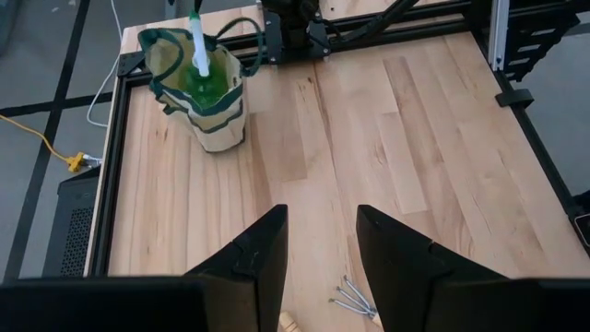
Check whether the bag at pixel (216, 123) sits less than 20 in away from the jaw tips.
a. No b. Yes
b. Yes
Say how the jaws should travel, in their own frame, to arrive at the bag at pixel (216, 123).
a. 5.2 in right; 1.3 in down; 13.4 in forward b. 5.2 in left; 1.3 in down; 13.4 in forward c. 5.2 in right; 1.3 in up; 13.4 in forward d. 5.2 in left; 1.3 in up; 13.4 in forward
b. 5.2 in left; 1.3 in down; 13.4 in forward
